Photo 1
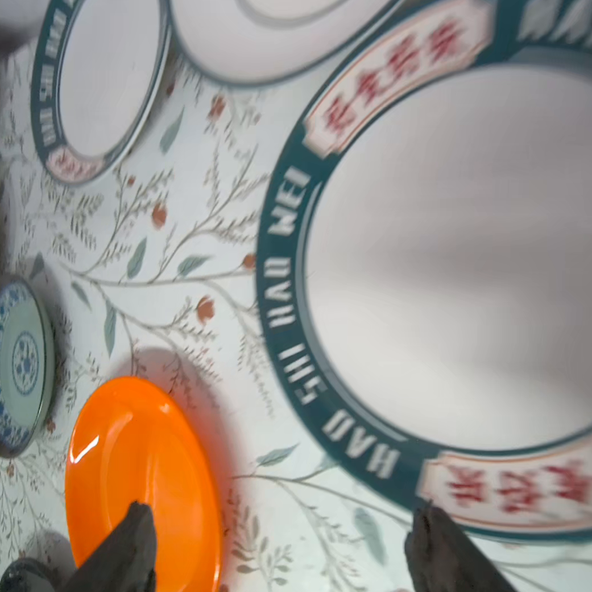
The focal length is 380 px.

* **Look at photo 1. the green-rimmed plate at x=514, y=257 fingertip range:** 12 cm
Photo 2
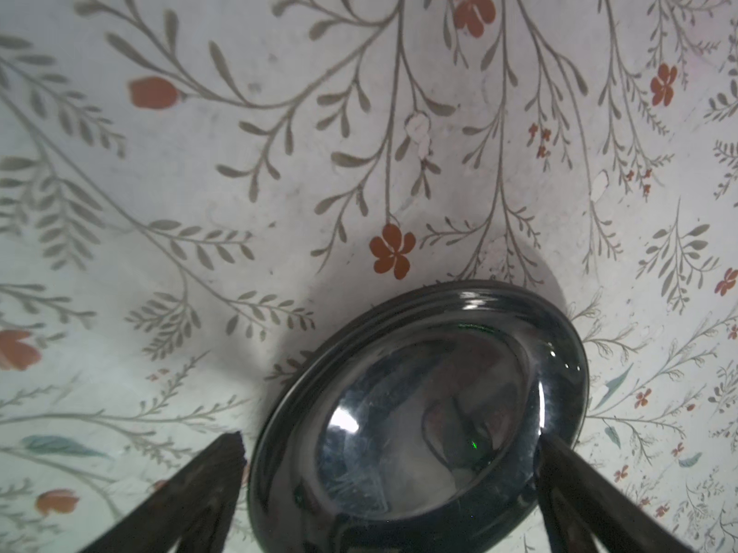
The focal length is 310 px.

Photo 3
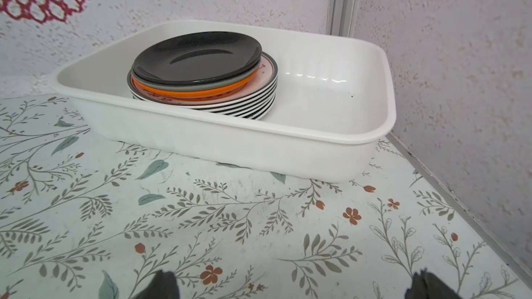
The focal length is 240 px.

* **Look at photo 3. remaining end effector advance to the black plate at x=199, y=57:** 28 cm
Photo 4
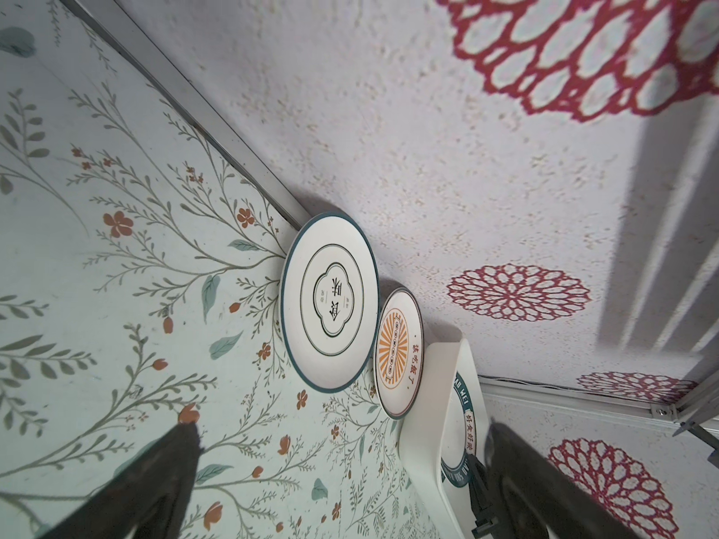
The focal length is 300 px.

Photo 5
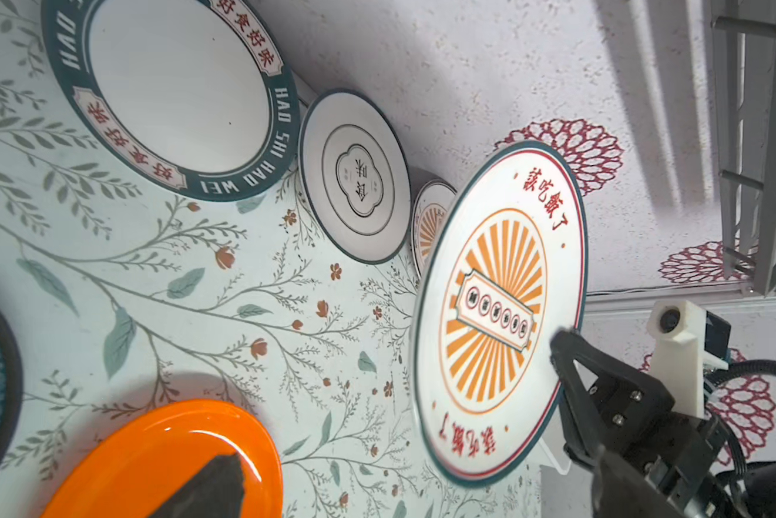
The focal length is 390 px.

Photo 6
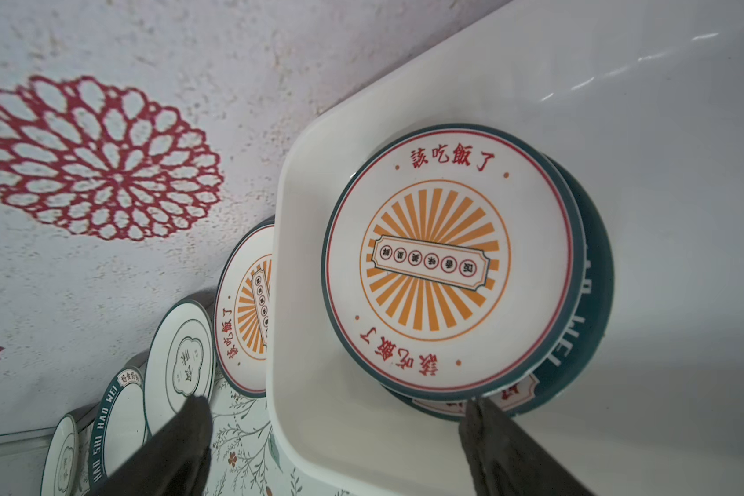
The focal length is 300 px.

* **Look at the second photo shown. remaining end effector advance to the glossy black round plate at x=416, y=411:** 3 cm
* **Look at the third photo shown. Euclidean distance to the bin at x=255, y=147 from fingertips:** 15 cm
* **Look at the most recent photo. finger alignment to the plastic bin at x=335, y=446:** 0 cm to the left, 11 cm down
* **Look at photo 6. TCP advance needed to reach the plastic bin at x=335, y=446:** 6 cm
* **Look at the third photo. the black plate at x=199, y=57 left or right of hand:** Left
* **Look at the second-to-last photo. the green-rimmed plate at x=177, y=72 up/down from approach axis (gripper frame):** 7 cm up
